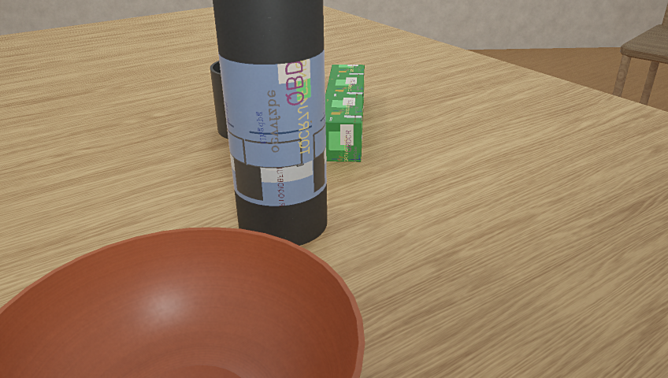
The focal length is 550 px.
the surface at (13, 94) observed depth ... 29.7 inches
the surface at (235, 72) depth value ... 14.7 inches
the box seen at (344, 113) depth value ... 22.4 inches
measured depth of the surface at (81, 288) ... 12.7 inches
